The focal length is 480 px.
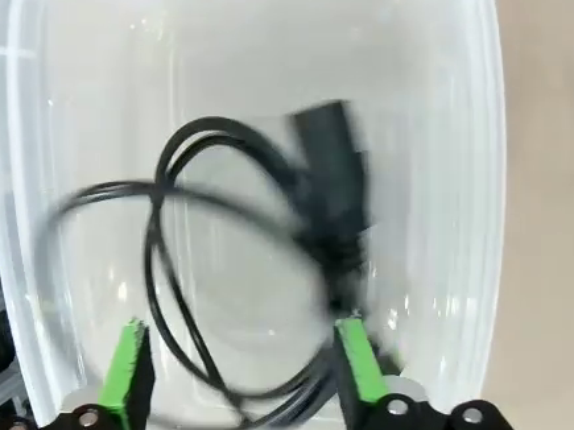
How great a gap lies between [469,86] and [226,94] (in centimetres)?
15.2

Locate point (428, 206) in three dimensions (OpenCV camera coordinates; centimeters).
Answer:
(7.9, -0.5, 26.0)

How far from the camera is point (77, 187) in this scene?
0.239 meters

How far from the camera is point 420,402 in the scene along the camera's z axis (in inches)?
4.24

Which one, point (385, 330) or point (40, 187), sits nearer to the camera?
point (40, 187)

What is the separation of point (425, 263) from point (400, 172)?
5.5 cm

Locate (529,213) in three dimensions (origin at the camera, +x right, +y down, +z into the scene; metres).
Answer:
(0.142, -0.002, 0.255)

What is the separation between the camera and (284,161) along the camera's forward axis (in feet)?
0.873

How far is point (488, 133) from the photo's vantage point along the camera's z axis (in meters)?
0.144

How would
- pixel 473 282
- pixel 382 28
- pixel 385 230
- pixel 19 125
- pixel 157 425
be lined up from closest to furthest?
1. pixel 473 282
2. pixel 19 125
3. pixel 382 28
4. pixel 385 230
5. pixel 157 425

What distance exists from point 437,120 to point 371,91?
1.53 inches

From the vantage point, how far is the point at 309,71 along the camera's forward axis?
0.253 meters

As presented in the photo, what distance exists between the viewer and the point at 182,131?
274 millimetres

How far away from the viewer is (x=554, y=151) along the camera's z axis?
9.64 inches

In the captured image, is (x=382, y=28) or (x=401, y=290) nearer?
(x=382, y=28)

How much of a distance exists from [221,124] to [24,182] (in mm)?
115

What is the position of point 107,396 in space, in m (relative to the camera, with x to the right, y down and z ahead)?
(-0.045, 0.046, 0.109)

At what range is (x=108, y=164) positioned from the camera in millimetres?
266

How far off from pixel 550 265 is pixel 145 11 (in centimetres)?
28.0

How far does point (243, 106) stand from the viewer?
265mm

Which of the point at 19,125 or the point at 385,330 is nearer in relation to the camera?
the point at 19,125

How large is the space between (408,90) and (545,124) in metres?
0.084

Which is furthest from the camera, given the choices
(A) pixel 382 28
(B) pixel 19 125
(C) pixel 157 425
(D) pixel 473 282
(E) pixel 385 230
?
(C) pixel 157 425
